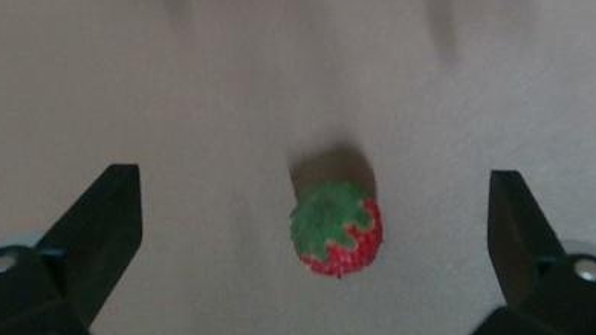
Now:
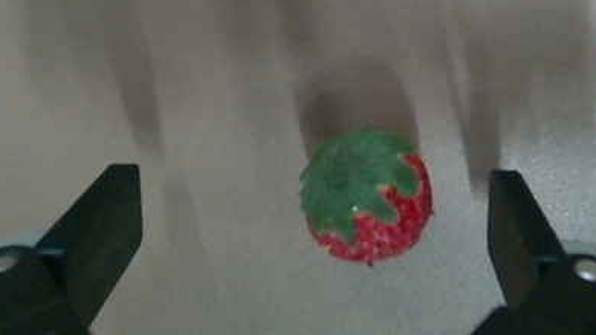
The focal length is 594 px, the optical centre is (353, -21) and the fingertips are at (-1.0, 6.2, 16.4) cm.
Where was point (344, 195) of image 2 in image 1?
[320, 231]
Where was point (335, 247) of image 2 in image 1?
[314, 265]
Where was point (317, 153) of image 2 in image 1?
[302, 197]
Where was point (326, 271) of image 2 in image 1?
[309, 280]
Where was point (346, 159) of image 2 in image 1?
[322, 204]
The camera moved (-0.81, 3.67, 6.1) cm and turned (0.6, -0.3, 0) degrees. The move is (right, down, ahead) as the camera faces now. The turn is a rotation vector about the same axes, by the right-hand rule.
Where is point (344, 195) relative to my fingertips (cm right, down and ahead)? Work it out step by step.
In image 1: (320, 231)
Lens distortion: small
With the camera's turn undone = (320, 231) rotated by (-0.6, 0.3, 0) degrees = (323, 238)
Disparity in y = 238 - 195 = 43 px
Pixels from centre = 238 - (-21) = 259 px
Depth = (focal length * move down - pixels from centre * move ahead) / disparity = (594 * 3.67 - 259 * 6.1) / 43 = (2179.98 - 1579.9) / 43 = 600.08 / 43 = 14.0 cm
Right of the camera = (x - centre x) * depth / focal length = (344 - 353) * 14.0 / 594 = -0.2 cm
Down from the camera = (y - centre y) * depth / focal length = (195 - (-21)) * 14.0 / 594 = 5.1 cm
From the fingertips = (right, down, depth) - fingertips = (-0.2, 5.1, 14.0) - (-1.0, 6.2, 16.4) = (0.8, -1.1, -2.4) cm
If I closed now, would that point be between the fingertips? maybe
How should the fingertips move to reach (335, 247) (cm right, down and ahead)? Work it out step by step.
In image 1: (314, 265)
Lens distortion: small
With the camera's turn undone = (314, 265) rotated by (-0.6, 0.3, 0) degrees = (317, 273)
Disparity in y = 273 - 247 = 26 px
Pixels from centre = 273 - (-21) = 294 px
Depth = (focal length * move down - pixels from centre * move ahead) / disparity = (594 * 3.67 - 294 * 6.1) / 26 = (2179.98 - 1793.4) / 26 = 386.58 / 26 = 14.9 cm
Right of the camera = (x - centre x) * depth / focal length = (335 - 353) * 14.9 / 594 = -0.5 cm
Down from the camera = (y - centre y) * depth / focal length = (247 - (-21)) * 14.9 / 594 = 6.7 cm
From the fingertips = (right, down, depth) - fingertips = (-0.5, 6.7, 14.9) - (-1.0, 6.2, 16.4) = (0.5, 0.5, -1.5) cm
If I closed now, would that point be between the fingertips? yes
